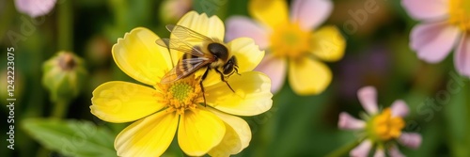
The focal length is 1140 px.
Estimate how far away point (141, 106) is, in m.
0.17
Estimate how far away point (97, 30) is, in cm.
26.4
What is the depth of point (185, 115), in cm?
17.3
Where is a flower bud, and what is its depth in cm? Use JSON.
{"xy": [64, 76], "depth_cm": 20.5}
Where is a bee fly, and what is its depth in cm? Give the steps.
Position in the image: (198, 56)
Endpoints: (156, 40), (239, 74)
Apparent size = √((239 − 156)² + (74 − 40)²) = 90 px
True size ≈ 1.4 cm
Depth = focal length × true size / apparent size = 1140 × 1.4 / 90 = 17.7 cm
